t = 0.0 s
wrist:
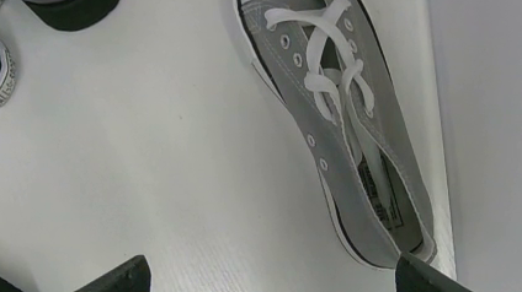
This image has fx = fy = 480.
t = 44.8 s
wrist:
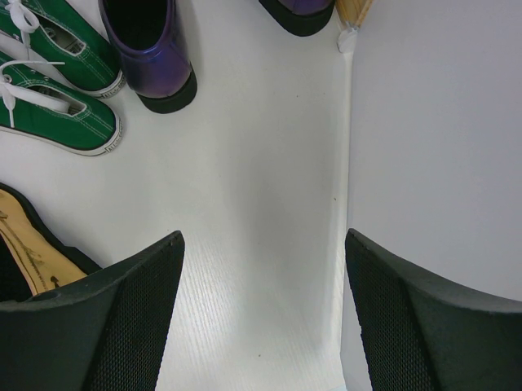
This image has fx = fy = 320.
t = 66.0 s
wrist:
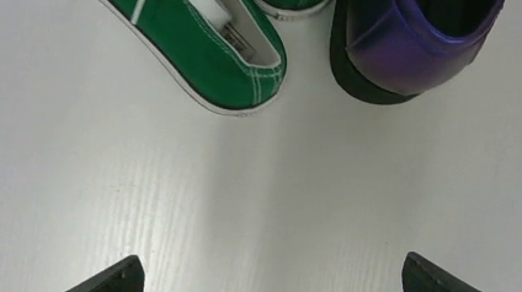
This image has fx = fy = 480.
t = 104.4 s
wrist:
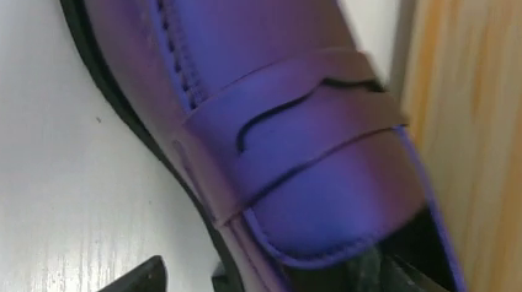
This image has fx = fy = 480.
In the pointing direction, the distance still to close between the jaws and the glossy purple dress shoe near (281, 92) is 2.6 cm.
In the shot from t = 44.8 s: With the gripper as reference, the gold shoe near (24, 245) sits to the left.
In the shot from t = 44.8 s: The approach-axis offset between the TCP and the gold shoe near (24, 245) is 7.5 cm.
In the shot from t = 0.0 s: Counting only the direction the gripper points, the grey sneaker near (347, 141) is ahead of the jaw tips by 12.2 cm.
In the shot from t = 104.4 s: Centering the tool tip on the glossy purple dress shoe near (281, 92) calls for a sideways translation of 0.4 cm to the right.
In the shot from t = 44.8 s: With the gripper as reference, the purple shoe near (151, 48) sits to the left.
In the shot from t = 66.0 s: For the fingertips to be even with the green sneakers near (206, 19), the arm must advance 16.6 cm.
